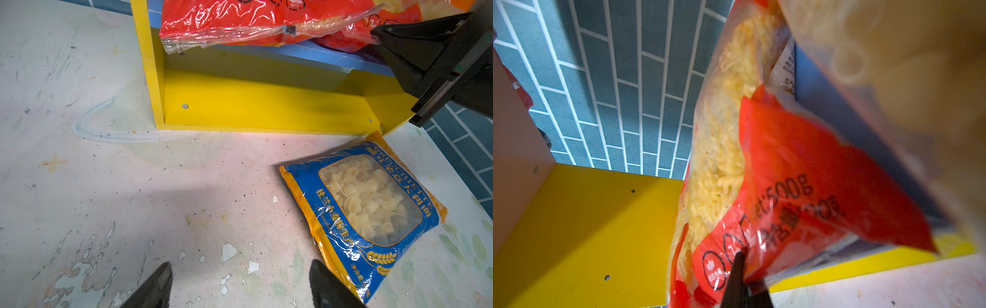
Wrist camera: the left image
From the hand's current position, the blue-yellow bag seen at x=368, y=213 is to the right.
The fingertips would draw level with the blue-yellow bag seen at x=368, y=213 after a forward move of 5.0 in.
